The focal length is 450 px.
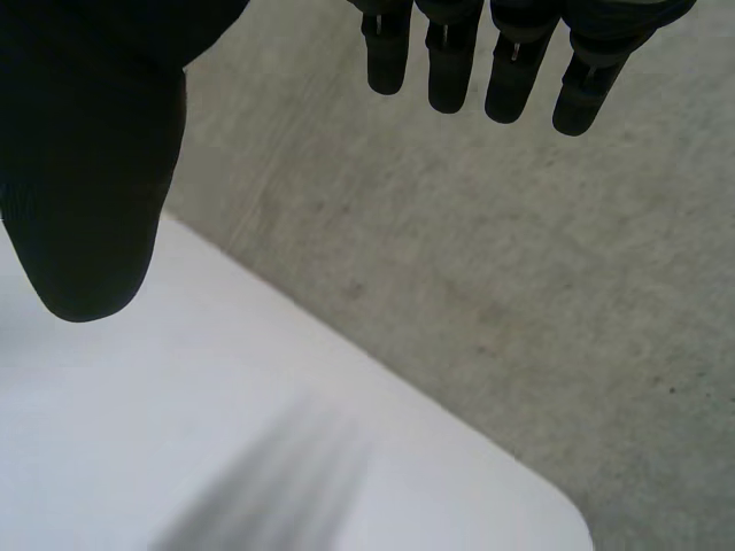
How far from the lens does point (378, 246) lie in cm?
66.3

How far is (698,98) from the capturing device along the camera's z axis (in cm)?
53.6

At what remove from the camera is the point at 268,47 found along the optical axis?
2.163ft

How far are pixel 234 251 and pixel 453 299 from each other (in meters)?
0.349

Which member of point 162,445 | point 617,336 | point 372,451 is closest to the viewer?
point 162,445

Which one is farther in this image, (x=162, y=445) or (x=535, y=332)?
(x=535, y=332)

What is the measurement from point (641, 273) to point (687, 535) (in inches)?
14.53

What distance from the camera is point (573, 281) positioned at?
603mm

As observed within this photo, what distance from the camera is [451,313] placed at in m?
0.652

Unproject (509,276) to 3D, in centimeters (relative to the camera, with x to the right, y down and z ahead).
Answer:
(20.1, 0.6, 62.3)

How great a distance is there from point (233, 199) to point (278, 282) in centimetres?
14.9

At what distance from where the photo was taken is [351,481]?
0.416 m

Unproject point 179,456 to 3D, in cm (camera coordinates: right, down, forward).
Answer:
(-13.7, 13.8, 33.5)

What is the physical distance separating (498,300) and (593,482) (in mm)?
294

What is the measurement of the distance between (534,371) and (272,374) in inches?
14.47

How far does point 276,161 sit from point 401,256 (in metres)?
0.238

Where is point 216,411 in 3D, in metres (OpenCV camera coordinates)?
(-0.130, 0.123, 0.397)

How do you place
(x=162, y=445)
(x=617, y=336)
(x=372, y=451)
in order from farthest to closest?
(x=617, y=336) → (x=372, y=451) → (x=162, y=445)

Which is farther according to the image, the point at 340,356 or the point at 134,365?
the point at 340,356

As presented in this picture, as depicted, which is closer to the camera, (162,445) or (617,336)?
(162,445)

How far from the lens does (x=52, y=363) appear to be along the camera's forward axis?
0.343 m

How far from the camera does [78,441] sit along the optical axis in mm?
301

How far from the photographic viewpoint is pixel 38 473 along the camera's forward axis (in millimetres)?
269
